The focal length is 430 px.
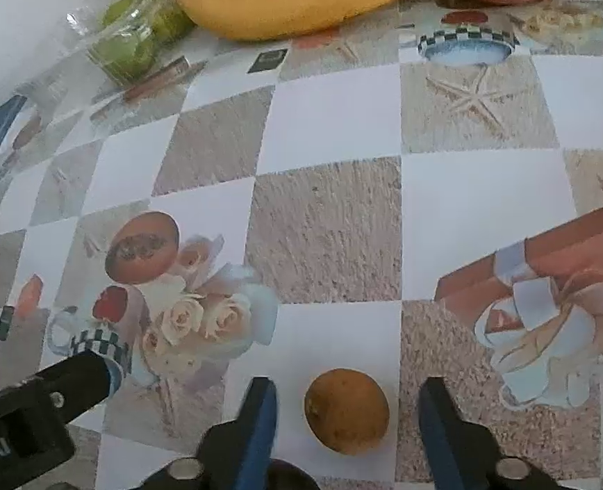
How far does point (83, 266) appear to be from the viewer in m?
0.223

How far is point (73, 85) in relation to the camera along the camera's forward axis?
1.241 feet

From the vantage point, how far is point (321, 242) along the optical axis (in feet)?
0.544

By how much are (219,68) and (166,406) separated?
0.204 metres

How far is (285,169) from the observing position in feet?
0.622

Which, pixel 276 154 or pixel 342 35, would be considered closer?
pixel 276 154

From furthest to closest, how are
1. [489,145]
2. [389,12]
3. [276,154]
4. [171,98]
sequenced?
1. [171,98]
2. [389,12]
3. [276,154]
4. [489,145]

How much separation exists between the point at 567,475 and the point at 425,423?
0.052 m

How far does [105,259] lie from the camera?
217 millimetres

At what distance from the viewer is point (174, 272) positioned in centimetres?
19.1

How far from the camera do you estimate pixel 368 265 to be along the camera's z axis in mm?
154

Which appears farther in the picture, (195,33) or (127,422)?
(195,33)

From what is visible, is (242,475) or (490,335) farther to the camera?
(490,335)

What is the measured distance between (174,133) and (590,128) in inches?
8.57

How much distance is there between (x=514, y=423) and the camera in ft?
0.361

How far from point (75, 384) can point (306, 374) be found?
0.080 metres

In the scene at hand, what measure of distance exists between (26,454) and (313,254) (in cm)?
12.2

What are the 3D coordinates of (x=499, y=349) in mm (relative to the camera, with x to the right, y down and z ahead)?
(63, 33, 122)

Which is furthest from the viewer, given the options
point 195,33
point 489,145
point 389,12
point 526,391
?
point 195,33

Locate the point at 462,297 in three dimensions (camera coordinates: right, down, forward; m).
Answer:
(0.054, 0.017, 0.135)

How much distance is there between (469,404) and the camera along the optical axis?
119 mm

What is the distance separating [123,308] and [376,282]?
124mm

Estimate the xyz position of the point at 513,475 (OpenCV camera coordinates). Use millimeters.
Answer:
(40, 44, 66)
